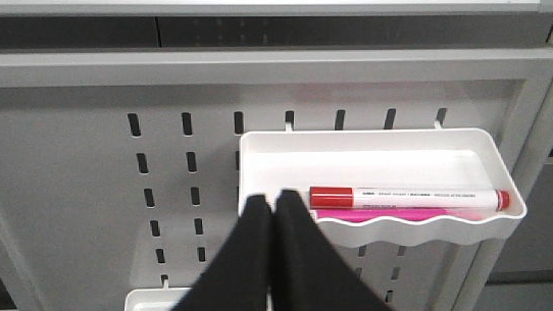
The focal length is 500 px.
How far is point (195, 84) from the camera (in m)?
0.357
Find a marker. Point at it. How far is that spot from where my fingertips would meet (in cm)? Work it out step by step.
Where the fingertips would meet: at (281, 228), depth ≈ 11.7 cm
Marker: at (325, 198), depth ≈ 35.3 cm
Ahead = object depth − fingertip depth = 35.3 − 11.7 = 23.6 cm
Right of the fingertips ≈ 3.3 cm
Down from the fingertips ≈ 4.3 cm
Total distance = √(ahead² + right² + down²) = √(23.6² + 3.3² + 4.3²) = 24.2 cm
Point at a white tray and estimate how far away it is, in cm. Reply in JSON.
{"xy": [448, 159], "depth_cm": 38.8}
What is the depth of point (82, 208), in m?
0.433
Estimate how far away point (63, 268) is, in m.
0.483
